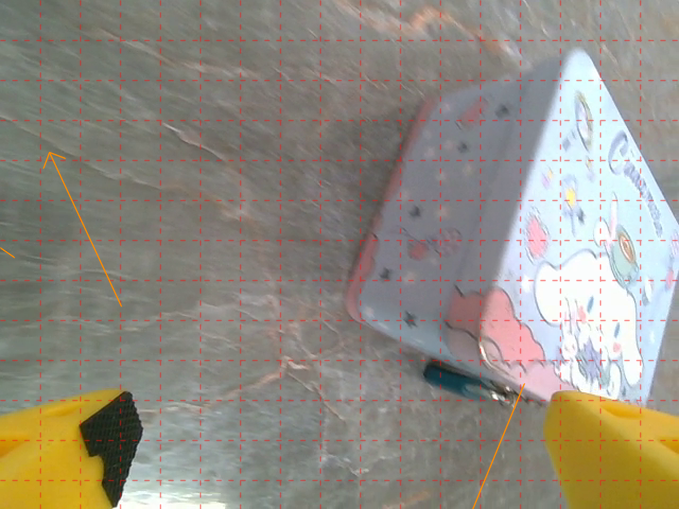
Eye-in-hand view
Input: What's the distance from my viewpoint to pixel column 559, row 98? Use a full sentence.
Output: The distance between the camera and pixel column 559, row 98 comes out to 151 millimetres.
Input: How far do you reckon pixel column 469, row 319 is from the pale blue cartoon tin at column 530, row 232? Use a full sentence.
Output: The estimated distance from the pale blue cartoon tin at column 530, row 232 to pixel column 469, row 319 is 39 millimetres.
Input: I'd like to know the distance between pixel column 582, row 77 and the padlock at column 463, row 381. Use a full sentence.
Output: distance from pixel column 582, row 77 to the padlock at column 463, row 381 is roughly 146 millimetres
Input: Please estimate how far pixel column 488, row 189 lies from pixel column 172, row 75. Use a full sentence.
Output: Pixel column 488, row 189 and pixel column 172, row 75 sit about 120 millimetres from each other.
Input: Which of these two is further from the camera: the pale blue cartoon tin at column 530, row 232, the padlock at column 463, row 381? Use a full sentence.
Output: As for the pale blue cartoon tin at column 530, row 232 and the padlock at column 463, row 381, the farther away is the padlock.
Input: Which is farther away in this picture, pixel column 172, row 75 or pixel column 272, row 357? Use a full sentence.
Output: Of the two, pixel column 172, row 75 and pixel column 272, row 357, the farther is pixel column 272, row 357.
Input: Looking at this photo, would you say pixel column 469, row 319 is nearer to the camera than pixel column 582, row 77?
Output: yes
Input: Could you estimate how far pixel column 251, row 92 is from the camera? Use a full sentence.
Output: In this image, the depth of pixel column 251, row 92 is roughly 161 millimetres.
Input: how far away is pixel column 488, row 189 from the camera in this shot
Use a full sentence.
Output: From the lens, pixel column 488, row 189 is about 155 millimetres away.
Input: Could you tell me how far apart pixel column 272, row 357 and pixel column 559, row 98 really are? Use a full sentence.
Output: Going straight from pixel column 272, row 357 to pixel column 559, row 98 covers 149 millimetres.
